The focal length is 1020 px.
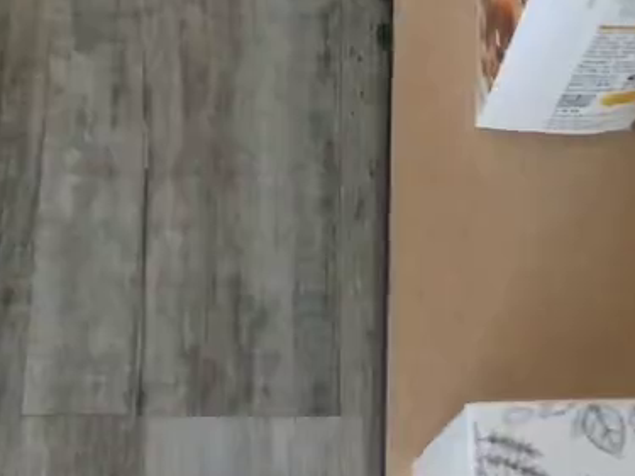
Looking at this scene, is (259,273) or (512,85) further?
(259,273)

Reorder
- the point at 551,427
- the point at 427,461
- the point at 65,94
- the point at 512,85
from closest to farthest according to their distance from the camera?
1. the point at 551,427
2. the point at 427,461
3. the point at 512,85
4. the point at 65,94

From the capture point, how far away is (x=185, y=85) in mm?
475

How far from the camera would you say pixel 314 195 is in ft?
1.509

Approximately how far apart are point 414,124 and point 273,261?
0.327 feet

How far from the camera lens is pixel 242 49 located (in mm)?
480

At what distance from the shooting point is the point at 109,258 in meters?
0.452

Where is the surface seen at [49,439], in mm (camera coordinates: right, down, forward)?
(-112, 85, 430)

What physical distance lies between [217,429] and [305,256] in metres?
0.085

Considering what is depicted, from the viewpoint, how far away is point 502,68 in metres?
0.335

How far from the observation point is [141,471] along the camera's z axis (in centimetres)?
42.6

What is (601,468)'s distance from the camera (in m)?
0.174

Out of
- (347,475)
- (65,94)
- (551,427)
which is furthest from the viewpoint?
(65,94)

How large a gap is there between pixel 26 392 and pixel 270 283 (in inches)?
4.45

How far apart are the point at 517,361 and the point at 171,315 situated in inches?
6.24

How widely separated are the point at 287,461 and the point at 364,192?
12.4 cm

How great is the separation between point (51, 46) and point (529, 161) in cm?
23.2

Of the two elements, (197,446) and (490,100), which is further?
(197,446)

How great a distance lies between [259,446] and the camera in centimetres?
42.9

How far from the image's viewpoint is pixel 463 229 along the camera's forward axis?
1.234 feet

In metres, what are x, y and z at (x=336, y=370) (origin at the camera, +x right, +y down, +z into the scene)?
(0.008, 0.057, 0.438)

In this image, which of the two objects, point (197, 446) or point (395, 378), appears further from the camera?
point (197, 446)

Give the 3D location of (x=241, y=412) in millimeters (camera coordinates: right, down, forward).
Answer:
(-33, 74, 433)
